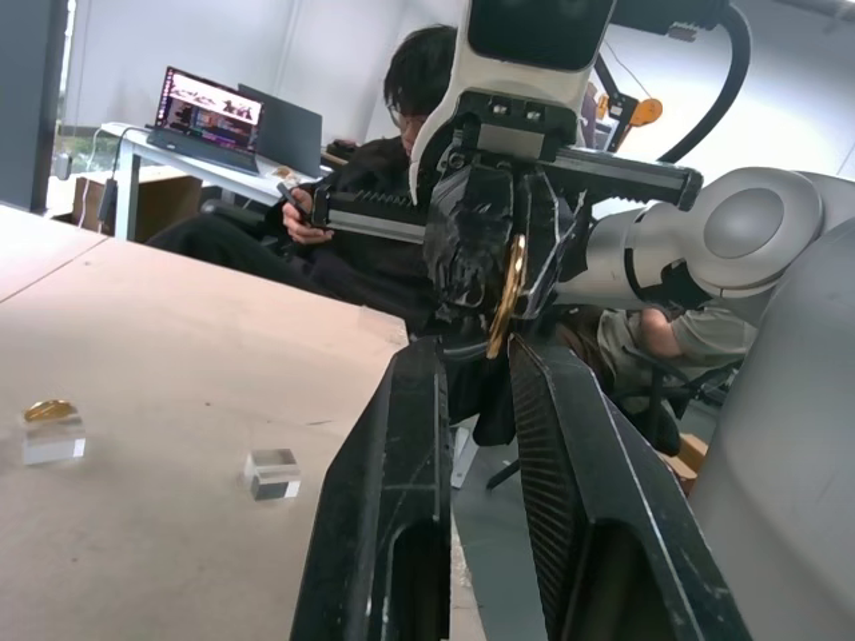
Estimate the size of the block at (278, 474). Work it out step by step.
Actual size ≈ 3.4 cm
Edge pixels: (245, 476), (299, 473)
Size in pixels = √((299 - 245)² + (476 - 473)²) = 54 px
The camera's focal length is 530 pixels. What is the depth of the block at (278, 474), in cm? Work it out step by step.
Distance from the camera = focal length · actual size / size in pixels = 530 · 3.4 / 54 = 33.4 cm
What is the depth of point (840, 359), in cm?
18.9
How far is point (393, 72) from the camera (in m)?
0.896
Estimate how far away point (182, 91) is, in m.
1.435
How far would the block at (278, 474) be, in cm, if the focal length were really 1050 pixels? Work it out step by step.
Distance from the camera = focal length · actual size / size in pixels = 1050 · 3.4 / 54 = 66.1 cm
